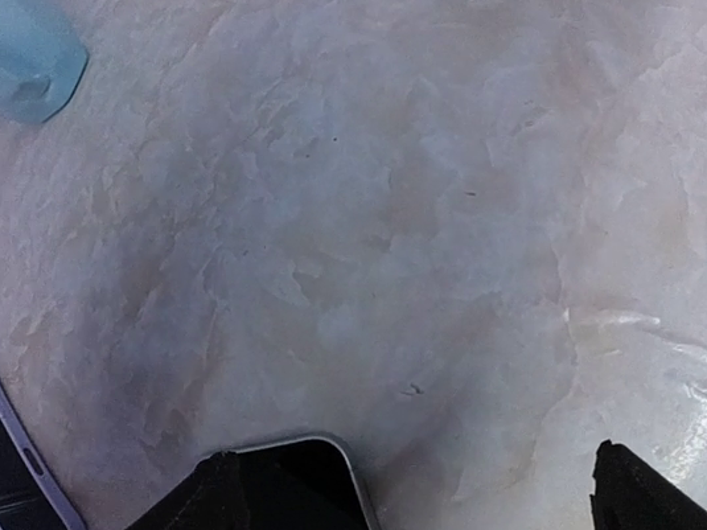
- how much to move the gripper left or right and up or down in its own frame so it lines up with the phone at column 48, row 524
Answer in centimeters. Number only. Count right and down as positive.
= (-19.2, 11.5)
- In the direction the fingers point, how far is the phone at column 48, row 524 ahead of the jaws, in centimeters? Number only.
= 1.9
